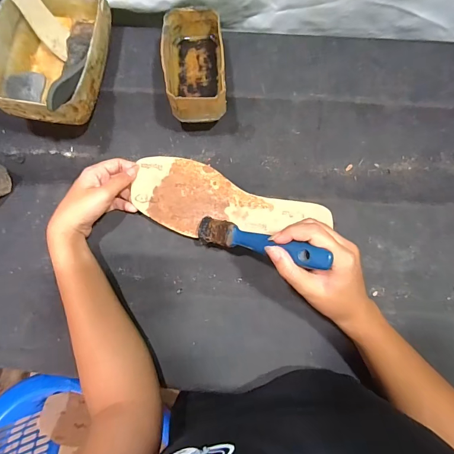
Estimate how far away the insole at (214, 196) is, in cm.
40.8
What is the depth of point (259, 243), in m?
0.326
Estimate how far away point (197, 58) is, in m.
0.392
